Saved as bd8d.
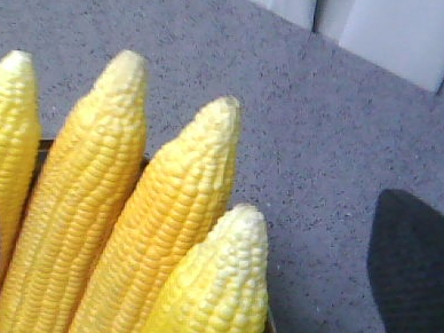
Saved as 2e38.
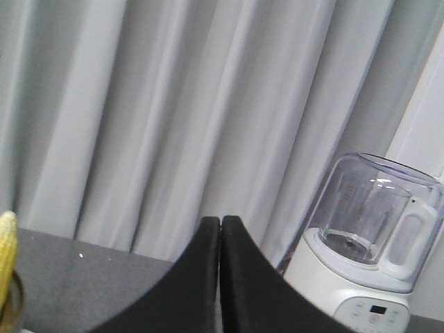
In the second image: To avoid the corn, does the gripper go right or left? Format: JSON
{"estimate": "right"}

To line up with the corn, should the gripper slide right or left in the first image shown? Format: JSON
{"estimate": "left"}

